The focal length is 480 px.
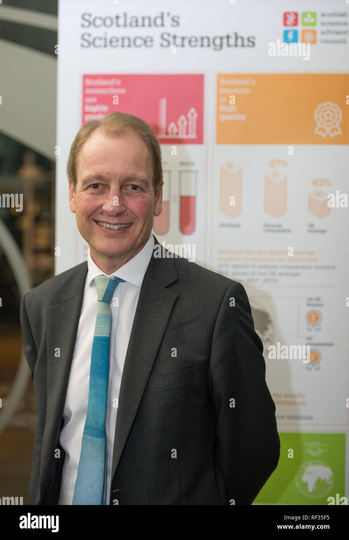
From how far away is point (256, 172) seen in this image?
2.58 metres

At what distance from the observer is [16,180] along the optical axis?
2.80 meters

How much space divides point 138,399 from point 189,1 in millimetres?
2132

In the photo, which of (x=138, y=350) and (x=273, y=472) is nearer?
(x=138, y=350)

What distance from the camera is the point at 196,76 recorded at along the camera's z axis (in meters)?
2.58

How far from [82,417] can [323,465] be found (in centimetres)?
154

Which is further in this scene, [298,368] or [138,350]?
[298,368]

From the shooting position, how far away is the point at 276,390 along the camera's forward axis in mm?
2570

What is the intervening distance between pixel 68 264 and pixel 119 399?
1281mm

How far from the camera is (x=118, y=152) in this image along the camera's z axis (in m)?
1.64

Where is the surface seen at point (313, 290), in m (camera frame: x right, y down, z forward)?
(0.74, 0.11, 2.55)

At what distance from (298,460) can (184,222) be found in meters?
1.42

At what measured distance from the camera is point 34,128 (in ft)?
8.84

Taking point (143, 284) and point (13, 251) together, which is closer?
point (143, 284)

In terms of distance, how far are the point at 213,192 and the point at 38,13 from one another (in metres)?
1.41

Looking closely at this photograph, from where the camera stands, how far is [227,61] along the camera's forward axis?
8.41 ft

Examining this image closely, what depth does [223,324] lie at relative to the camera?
1.56 meters

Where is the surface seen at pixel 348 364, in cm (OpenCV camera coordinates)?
(93, 51, 255)

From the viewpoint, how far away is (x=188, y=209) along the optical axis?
2598 millimetres

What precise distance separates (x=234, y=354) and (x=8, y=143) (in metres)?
1.93

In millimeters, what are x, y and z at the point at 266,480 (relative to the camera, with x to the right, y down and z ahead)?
(348, 801, 1811)
